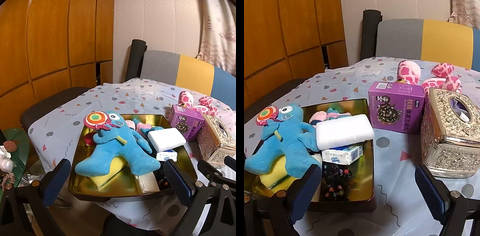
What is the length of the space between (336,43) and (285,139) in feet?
4.40

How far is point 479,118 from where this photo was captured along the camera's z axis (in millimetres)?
181

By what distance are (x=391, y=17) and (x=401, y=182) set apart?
1.31 m

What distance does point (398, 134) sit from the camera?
0.31 m

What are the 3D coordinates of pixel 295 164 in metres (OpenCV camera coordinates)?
(-0.106, 0.072, 0.192)

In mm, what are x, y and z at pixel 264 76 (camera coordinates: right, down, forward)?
(-680, -297, 754)

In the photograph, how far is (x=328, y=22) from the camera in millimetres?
1084

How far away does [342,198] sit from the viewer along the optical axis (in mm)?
179

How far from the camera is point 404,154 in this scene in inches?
10.34

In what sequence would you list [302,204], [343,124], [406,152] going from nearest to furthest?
[302,204] < [343,124] < [406,152]

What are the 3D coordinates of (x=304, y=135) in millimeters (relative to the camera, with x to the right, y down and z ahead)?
(-104, 31, 234)

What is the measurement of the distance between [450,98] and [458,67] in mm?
648

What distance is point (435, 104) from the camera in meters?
0.22

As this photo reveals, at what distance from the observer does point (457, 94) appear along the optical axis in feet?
0.82

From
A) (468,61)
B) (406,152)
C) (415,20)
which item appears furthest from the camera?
(415,20)

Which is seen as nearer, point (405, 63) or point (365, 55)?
point (405, 63)

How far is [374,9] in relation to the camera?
95.7cm

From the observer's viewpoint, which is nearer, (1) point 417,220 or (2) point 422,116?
(1) point 417,220

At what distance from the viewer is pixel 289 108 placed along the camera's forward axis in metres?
0.28

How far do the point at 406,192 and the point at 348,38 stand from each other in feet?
5.11

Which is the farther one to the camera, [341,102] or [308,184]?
[341,102]

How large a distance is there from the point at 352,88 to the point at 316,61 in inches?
32.06

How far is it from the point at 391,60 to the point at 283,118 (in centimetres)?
78.5
